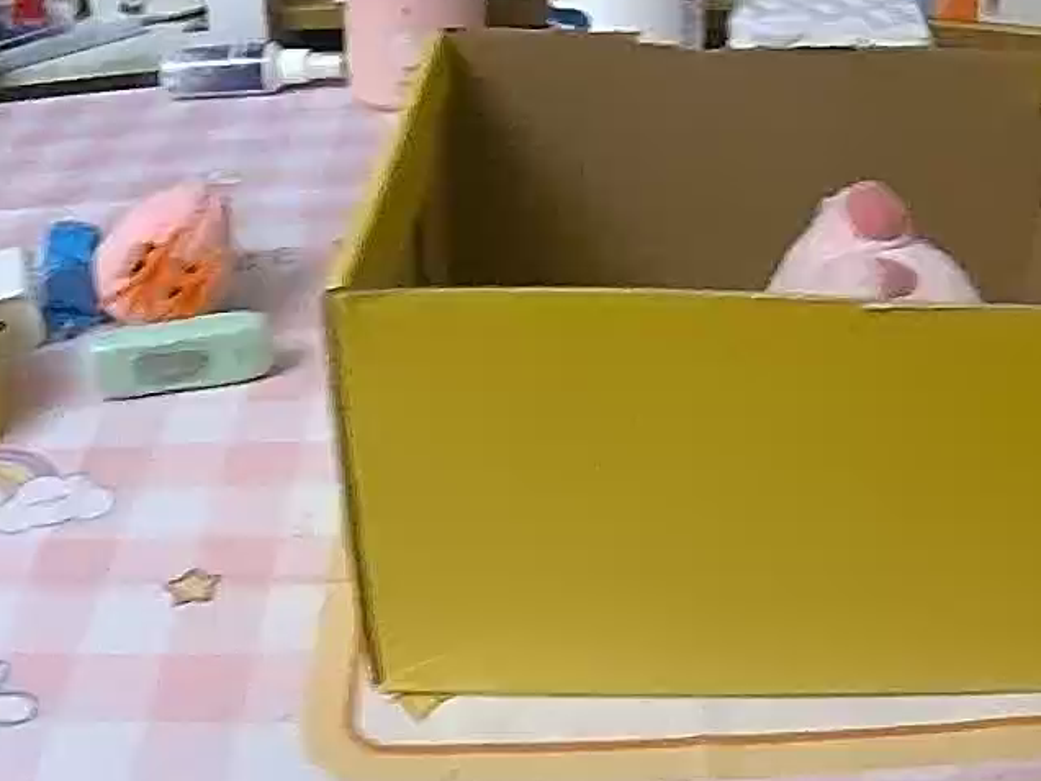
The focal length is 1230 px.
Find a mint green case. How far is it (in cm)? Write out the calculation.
Position in the image: (171, 354)
Edges: (89, 369), (272, 341)
Apparent span = √((272 - 89)² + (369 - 341)²) = 185 px
True span ≈ 7.1 cm
Distance = focal length · true span / apparent span = 1230 · 7.1 / 185 = 47.2 cm
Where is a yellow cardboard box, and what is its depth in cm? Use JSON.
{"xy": [809, 498], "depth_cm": 28.1}
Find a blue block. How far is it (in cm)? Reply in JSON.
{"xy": [64, 277], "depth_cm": 47.6}
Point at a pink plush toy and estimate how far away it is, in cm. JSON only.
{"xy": [874, 252], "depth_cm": 36.2}
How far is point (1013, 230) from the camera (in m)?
0.455
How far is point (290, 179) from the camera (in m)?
0.627
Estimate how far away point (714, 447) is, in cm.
27.3
